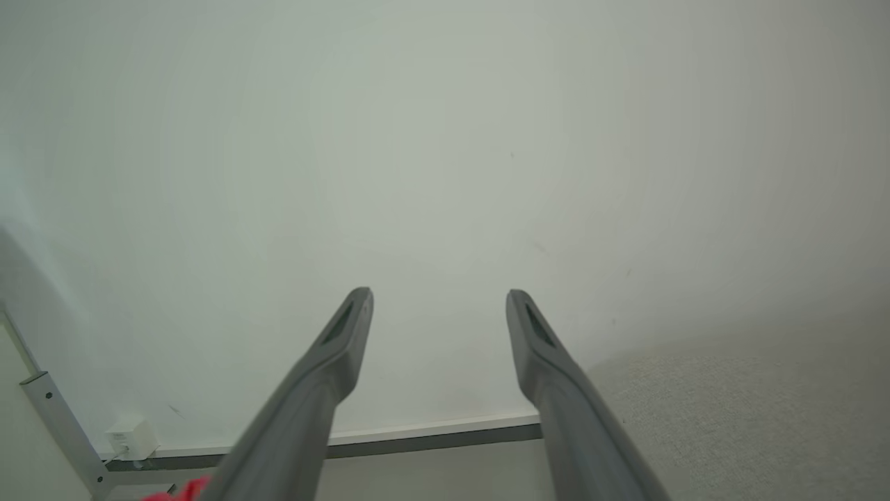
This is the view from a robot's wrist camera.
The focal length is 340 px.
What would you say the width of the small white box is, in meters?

0.097 metres.

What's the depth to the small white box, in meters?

0.785 metres.

